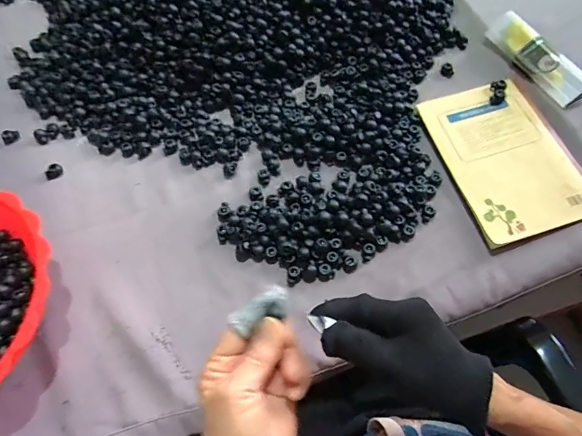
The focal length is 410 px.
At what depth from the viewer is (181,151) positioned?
52.2cm

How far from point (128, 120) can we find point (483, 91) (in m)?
0.460

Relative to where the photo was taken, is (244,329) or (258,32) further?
(258,32)

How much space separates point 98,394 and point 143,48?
1.398ft

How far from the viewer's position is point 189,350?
0.411m

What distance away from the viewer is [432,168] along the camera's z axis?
48.0cm

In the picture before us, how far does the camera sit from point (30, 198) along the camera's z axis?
513 millimetres

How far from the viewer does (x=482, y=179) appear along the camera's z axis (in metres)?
0.473

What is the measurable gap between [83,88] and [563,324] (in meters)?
0.945

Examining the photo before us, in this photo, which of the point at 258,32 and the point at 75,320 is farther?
the point at 258,32

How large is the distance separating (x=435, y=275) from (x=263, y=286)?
0.598ft

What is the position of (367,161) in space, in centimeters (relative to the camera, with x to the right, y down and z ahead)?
(9.3, -6.8, 48.8)

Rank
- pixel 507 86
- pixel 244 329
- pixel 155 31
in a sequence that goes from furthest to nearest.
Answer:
pixel 155 31 → pixel 507 86 → pixel 244 329

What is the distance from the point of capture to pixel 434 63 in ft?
1.834

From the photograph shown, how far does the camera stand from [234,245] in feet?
1.509

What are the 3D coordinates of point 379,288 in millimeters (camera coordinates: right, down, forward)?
(95, 75, 432)

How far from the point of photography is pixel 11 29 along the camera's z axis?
0.652m

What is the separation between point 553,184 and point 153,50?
53.0cm

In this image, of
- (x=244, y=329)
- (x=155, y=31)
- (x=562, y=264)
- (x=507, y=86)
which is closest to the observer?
(x=244, y=329)

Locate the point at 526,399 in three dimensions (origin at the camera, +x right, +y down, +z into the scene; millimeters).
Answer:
(167, 128, 280)

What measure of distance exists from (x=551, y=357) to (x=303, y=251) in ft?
0.926

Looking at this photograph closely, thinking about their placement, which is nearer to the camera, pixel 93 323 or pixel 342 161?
pixel 93 323

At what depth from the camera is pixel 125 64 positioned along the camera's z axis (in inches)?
22.15
